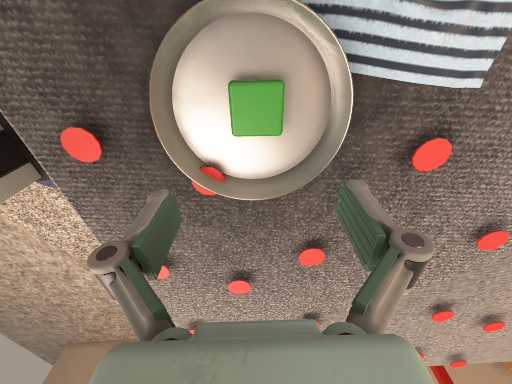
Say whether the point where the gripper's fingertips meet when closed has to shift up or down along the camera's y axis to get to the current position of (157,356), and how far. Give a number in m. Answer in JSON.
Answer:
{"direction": "down", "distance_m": 0.030}

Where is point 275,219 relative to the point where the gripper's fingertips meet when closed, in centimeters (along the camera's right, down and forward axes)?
(3.6, 4.6, 28.3)

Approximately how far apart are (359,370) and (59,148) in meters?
0.442

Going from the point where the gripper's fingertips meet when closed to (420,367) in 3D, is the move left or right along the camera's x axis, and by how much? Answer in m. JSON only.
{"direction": "right", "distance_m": 0.032}

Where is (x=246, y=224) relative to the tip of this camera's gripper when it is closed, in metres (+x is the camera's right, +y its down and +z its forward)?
(-0.019, 0.057, 0.290)

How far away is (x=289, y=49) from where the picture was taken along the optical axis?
10.40 inches

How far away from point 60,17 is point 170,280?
0.485m

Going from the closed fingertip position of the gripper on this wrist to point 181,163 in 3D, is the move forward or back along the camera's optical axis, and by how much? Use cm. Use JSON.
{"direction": "forward", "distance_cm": 17.4}

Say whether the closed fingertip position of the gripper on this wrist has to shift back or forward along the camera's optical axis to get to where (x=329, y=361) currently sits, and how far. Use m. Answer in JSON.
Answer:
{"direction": "back", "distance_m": 0.090}

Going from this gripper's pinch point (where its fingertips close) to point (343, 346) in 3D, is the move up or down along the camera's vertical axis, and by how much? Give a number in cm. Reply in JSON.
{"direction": "down", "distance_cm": 2.8}

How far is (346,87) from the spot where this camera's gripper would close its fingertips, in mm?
203

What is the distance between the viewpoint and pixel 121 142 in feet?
1.091

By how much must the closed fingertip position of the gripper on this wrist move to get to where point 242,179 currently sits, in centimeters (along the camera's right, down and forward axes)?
(-2.3, -2.5, 22.5)

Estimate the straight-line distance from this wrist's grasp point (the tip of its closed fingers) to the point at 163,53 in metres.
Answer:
0.206

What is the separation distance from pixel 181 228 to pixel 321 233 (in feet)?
0.893

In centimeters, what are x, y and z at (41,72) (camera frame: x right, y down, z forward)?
(-26.8, -14.9, 28.0)

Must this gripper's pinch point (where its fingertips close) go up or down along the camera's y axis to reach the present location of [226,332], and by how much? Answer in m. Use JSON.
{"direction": "down", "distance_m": 0.030}

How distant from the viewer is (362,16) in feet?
0.824

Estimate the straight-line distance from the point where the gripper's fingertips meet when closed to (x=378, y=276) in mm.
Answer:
76

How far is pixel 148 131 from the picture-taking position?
0.324 m
